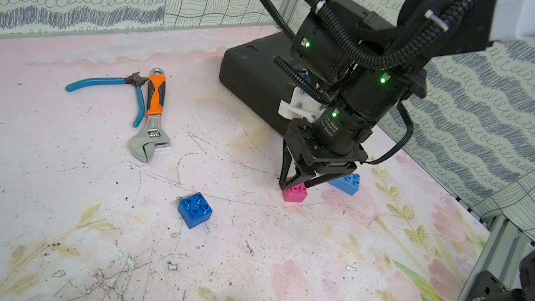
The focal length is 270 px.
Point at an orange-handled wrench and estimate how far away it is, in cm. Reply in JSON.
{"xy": [156, 92], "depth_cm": 44.8}
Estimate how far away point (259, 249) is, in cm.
36.5
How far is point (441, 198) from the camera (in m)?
0.56
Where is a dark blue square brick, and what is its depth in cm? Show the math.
Pixel: (194, 207)
Endpoints: (188, 196), (201, 223)
Apparent size = √((201 − 188)² + (223 − 196)²) = 30 px
Physical size ≈ 3.5 cm
Depth = focal length × physical size ÷ apparent size = 270 × 3.5 ÷ 30 = 31.5 cm
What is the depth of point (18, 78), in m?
0.40
